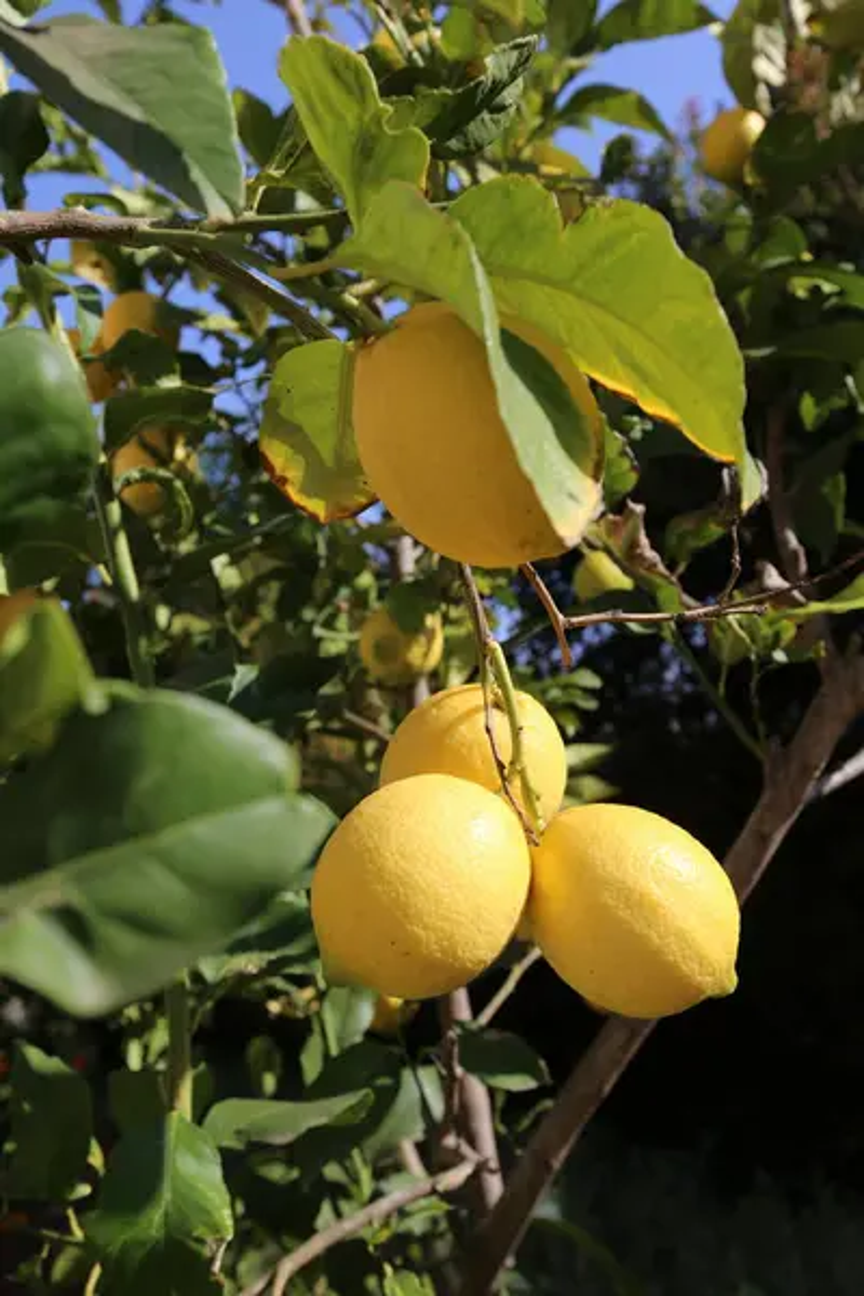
Verify: width of the ripe lemon at (x=452, y=439) > 140 mm? Return JSON.
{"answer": false}
How far should the jaws open to grab the lemon stem at (x=515, y=735)? [mm] Return JSON.
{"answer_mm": 4}
How long does the green leaf at (x=510, y=361) measure from end to end? [mm] Return JSON.
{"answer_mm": 96}
